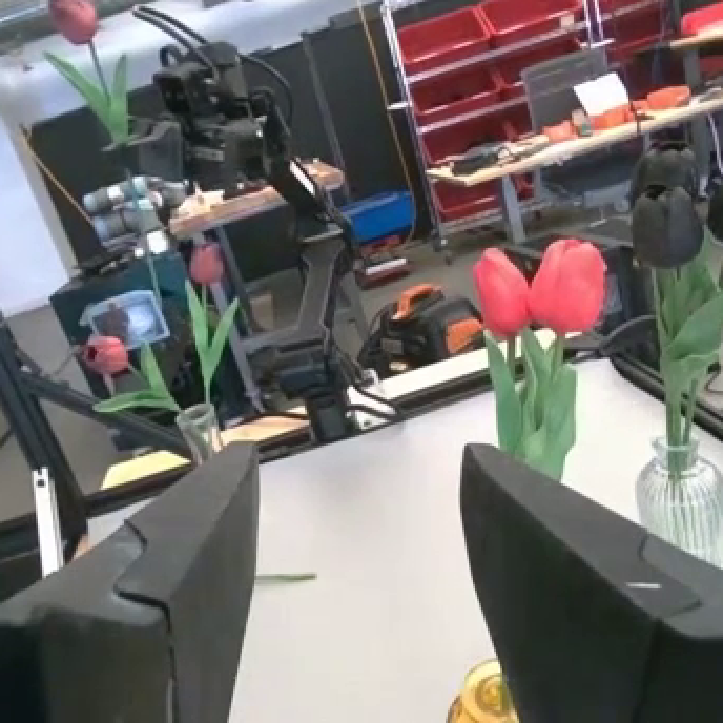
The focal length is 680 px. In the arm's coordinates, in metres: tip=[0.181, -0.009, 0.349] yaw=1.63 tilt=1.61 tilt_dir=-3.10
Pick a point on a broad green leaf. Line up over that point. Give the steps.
Broad green leaf: pixel (499, 373)
Spot straight below the gripper: below the picture
Error right in the picture ≈ 0.065 m
Error up in the picture ≈ 0.242 m
Picture right, in the arm's axes = (cos(yaw), sin(yaw)) = (cos(1.63), sin(1.63)) = (-0.059, 0.998)
Picture up, in the arm's axes = (-sin(yaw), cos(yaw)) = (-0.998, -0.059)
Move = error right · picture right + error up · picture up = 0.065 · (-0.059, 0.998) + 0.242 · (-0.998, -0.059) = (-0.245, 0.051) m
New position = tip + move = (0.181, -0.009) + (-0.245, 0.051) = (-0.064, 0.042) m
Distance to move = √((-0.245)² + 0.051²) = 0.250 m
Lined up before moving (within 0.02 m)? 0.250 ≥ 0.02, so no
